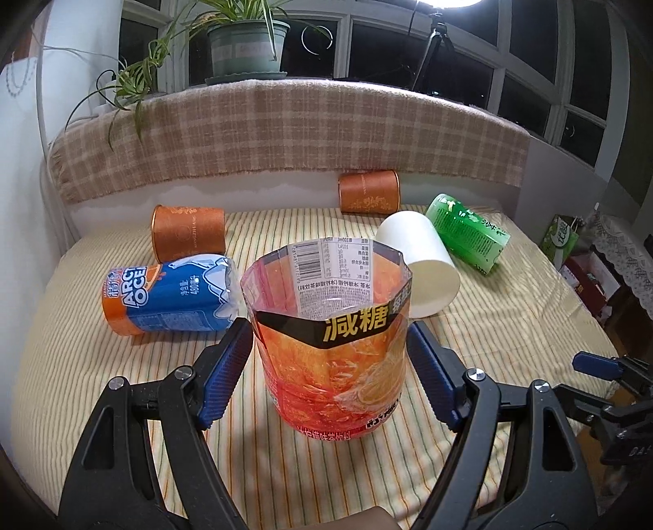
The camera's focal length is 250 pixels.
The camera depth at the blue-and-orange bottle cup located at column 167, row 300 is 6.3 inches.
From where the picture was taken, the orange cup located at column 333, row 347 is about 3.3 inches away.
Along the camera's viewing axis, the striped cloth located at column 510, row 347 is 7.7 inches out.
The z-distance from the camera to the point at column 374, row 456 is 5.1 inches.
Taking depth into account, the orange cup located at column 333, row 347 and the point at column 178, row 107 are 13.5 inches apart.
Relative to the camera, the point at column 274, row 68 sits at a depth of 13.0 inches.
Given the point at column 399, row 232 and the point at column 287, row 219, the farther one from the lens is the point at column 287, row 219.
The point at column 178, row 107 sits 9.6 inches from the camera.
